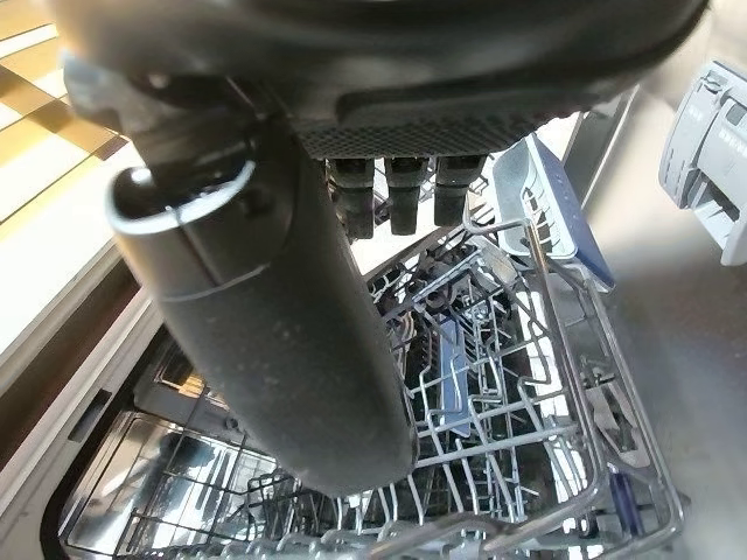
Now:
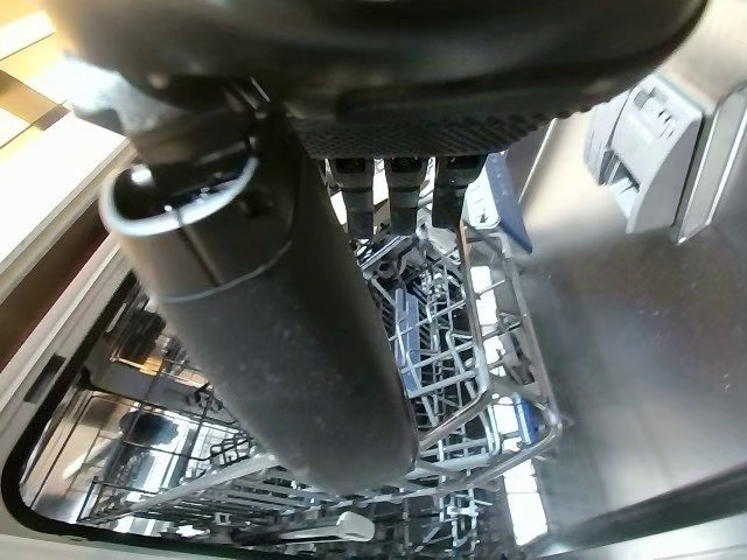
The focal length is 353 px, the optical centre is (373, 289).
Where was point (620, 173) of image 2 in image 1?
[708, 195]
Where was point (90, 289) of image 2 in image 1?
[137, 321]
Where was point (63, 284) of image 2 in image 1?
[112, 316]
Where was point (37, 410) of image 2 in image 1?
[80, 447]
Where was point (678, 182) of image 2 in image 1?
out of view
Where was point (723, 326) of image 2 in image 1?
out of view
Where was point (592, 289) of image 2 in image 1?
[672, 325]
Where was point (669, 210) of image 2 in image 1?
out of view
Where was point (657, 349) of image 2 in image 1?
out of view
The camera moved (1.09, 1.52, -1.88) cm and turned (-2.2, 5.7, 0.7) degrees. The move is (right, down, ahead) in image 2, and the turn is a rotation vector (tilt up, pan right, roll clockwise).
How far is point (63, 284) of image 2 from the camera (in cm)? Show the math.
In image 1: (112, 316)
Lens distortion: small
Corrected for the turn = (112, 316) rotated by (2.2, -5.7, -0.7) degrees = (54, 308)
Parallax in y = 308 − 284 = 24 px
Pixels from centre = 308 − 289 = 19 px
Depth = (focal length × move down − pixels from centre × move ahead) ÷ parallax = (353 × 1.52 − 19 × (-1.88)) ÷ 24 = (536.56 − (-35.72)) ÷ 24 = 572.28 ÷ 24 = 23.8 cm
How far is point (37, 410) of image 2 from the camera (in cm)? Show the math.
In image 1: (80, 447)
Lens distortion: small
Corrected for the turn = (80, 447) rotated by (2.2, -5.7, -0.7) degrees = (23, 449)
Parallax in y = 449 − 410 = 39 px
Pixels from centre = 449 − 289 = 160 px
Depth = (focal length × move down − pixels from centre × move ahead) ÷ parallax = (353 × 1.52 − 160 × (-1.88)) ÷ 39 = (536.56 − (-300.8)) ÷ 39 = 837.36 ÷ 39 = 21.5 cm
